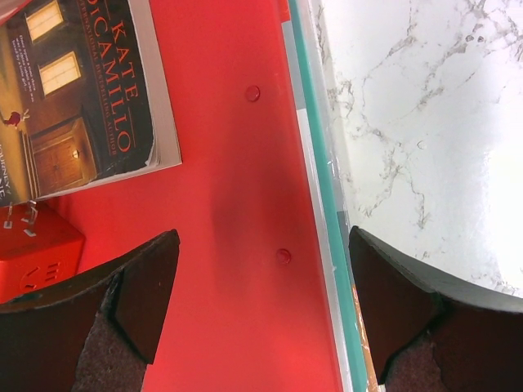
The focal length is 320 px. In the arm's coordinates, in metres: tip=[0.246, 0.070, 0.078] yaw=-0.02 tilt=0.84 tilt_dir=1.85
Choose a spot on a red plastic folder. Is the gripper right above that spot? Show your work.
Red plastic folder: at (237, 204)
Spot straight below the gripper: (276, 228)
Offset right in the picture ≈ -0.023 m
Offset up in the picture ≈ 0.013 m
Picture right, in the arm's axes = (cos(yaw), sin(yaw)) = (cos(-0.02), sin(-0.02)) = (1.000, -0.020)
Picture up, in the arm's axes = (-sin(yaw), cos(yaw)) = (0.020, 1.000)
Move = offset right × picture right + offset up × picture up = -0.023 × (1.000, -0.020) + 0.013 × (0.020, 1.000) = (-0.023, 0.013) m
New position = tip + move = (0.246, 0.070) + (-0.023, 0.013) = (0.223, 0.083) m
Distance to move = √((-0.023)² + 0.013²) = 0.026 m
Lined up (within 0.02 m)? 0.026 ≥ 0.02, so no
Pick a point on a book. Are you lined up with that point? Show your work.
Book: at (74, 90)
Spot straight below the gripper: (276, 228)
Offset right in the picture ≈ -0.135 m
Offset up in the picture ≈ 0.083 m
Picture right, in the arm's axes = (cos(yaw), sin(yaw)) = (cos(-0.02), sin(-0.02)) = (1.000, -0.020)
Picture up, in the arm's axes = (-sin(yaw), cos(yaw)) = (0.020, 1.000)
Move = offset right × picture right + offset up × picture up = -0.135 × (1.000, -0.020) + 0.083 × (0.020, 1.000) = (-0.133, 0.086) m
New position = tip + move = (0.246, 0.070) + (-0.133, 0.086) = (0.113, 0.156) m
Distance to move = √((-0.133)² + 0.086²) = 0.158 m
Lined up (within 0.02 m)? 0.158 ≥ 0.02, so no
